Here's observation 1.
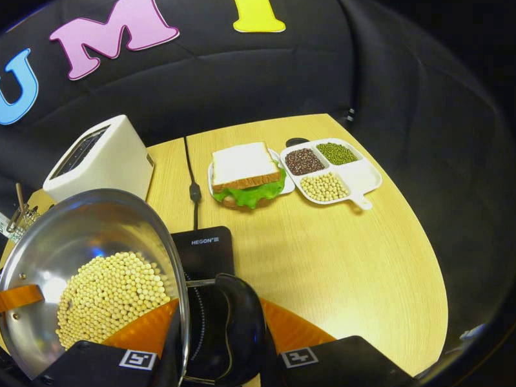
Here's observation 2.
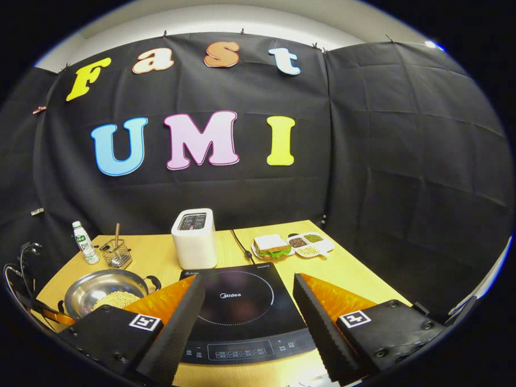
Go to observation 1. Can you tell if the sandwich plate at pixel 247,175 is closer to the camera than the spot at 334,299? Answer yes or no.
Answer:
No
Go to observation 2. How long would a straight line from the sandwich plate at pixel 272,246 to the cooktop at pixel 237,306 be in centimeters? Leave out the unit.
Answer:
29.6
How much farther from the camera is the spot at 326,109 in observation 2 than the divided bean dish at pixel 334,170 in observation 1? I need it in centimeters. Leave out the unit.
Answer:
63.2
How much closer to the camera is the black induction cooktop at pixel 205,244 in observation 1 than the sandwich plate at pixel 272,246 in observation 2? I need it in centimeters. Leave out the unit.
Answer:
36.6
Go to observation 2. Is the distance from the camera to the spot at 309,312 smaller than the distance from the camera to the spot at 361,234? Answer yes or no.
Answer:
Yes
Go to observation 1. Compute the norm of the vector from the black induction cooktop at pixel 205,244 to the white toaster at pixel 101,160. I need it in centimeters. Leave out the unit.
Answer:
21.1
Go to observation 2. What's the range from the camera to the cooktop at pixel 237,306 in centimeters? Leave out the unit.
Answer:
32.5
